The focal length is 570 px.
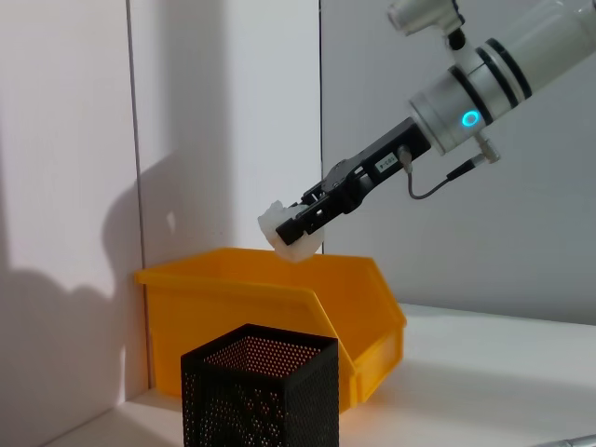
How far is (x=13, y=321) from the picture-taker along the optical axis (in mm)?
417

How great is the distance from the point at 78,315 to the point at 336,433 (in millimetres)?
239

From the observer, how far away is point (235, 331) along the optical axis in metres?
0.375

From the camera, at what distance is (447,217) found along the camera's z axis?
0.815 meters

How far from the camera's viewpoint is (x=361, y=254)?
87.1cm

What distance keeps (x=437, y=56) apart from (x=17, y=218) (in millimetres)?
599

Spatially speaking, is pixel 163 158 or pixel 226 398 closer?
pixel 226 398

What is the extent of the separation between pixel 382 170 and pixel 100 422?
317 millimetres

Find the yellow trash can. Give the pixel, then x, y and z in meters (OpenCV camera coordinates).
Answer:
[280, 302], at (-0.009, 0.061, 0.449)

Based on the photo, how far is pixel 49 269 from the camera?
0.442 m

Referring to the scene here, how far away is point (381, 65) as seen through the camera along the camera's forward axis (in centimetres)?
82.6

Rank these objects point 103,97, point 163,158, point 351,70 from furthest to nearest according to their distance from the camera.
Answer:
1. point 351,70
2. point 163,158
3. point 103,97

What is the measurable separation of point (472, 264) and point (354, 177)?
41.8 centimetres

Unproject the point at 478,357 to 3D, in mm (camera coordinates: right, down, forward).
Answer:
(202, 143, 620)

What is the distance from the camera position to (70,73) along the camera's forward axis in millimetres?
447

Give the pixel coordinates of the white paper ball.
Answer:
(273,221)

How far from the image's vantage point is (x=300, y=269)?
0.579 metres

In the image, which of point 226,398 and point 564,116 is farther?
point 564,116

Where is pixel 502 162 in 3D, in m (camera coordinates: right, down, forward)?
(0.287, -0.086, 0.778)
